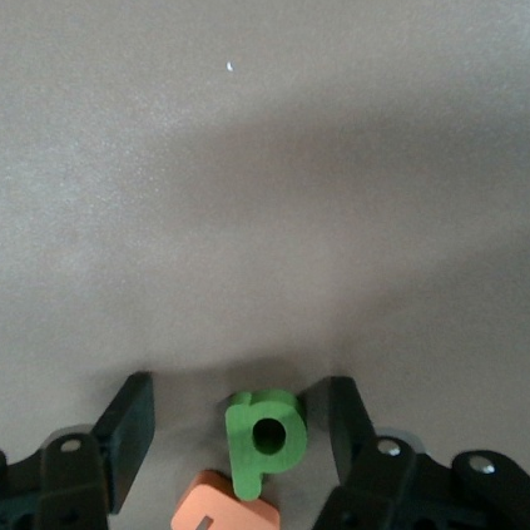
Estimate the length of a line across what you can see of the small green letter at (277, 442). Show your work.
True size ≈ 2.3 cm
Endpoints: (230, 448), (305, 439)
Apparent size = √((305 - 230)² + (448 - 439)²) = 76 px
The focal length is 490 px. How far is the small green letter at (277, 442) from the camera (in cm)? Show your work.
Depth = focal length · true size / apparent size = 490 · 2.3 / 76 = 14.8 cm
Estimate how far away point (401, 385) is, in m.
0.151
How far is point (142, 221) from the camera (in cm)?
14.6
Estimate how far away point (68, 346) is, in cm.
15.2
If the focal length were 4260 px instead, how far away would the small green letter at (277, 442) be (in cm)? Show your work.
Depth = focal length · true size / apparent size = 4260 · 2.3 / 76 = 128.9 cm
